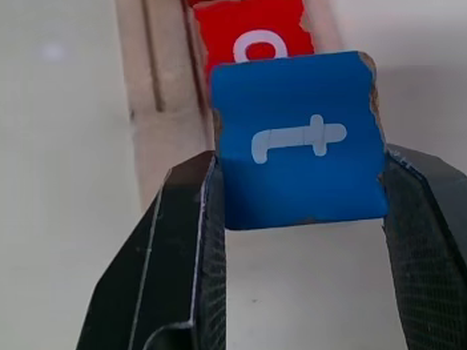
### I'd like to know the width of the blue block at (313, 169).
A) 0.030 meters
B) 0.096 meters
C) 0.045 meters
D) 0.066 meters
A

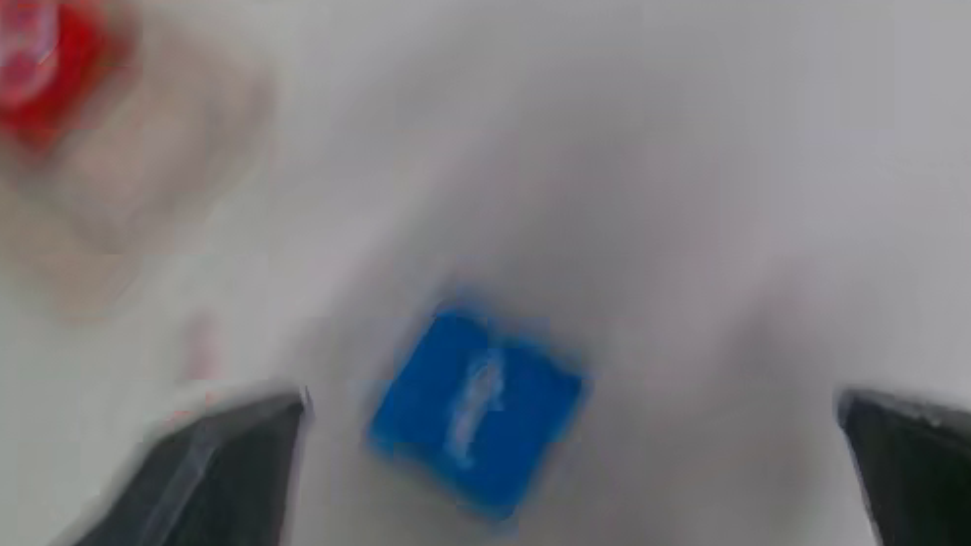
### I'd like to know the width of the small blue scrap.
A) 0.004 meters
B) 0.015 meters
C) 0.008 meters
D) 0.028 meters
D

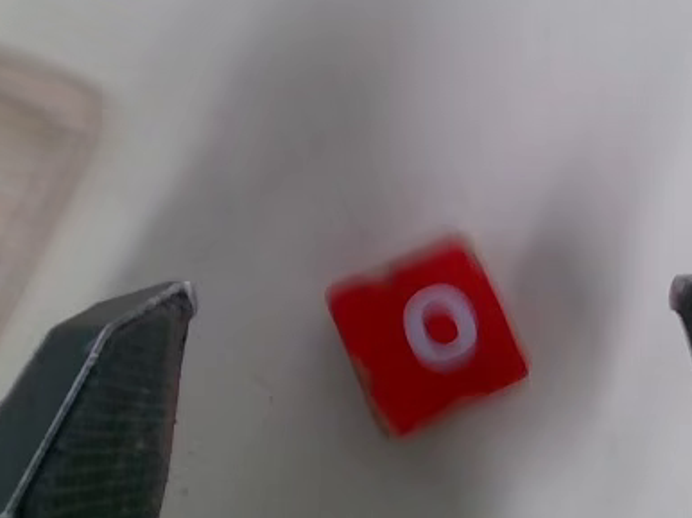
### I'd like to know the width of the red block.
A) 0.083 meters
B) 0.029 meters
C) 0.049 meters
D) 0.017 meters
B

